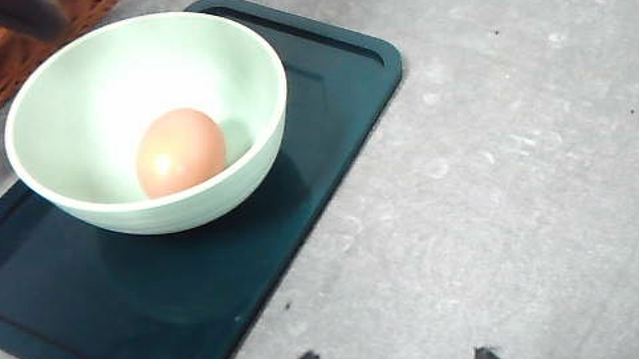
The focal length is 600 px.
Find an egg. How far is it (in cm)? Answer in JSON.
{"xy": [180, 151], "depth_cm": 30.4}
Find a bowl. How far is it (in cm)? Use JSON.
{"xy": [81, 114], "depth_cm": 32.2}
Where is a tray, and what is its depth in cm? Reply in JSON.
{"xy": [134, 319], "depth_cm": 29.2}
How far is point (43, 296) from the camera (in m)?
0.300
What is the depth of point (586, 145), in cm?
35.5
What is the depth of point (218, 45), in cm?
32.8
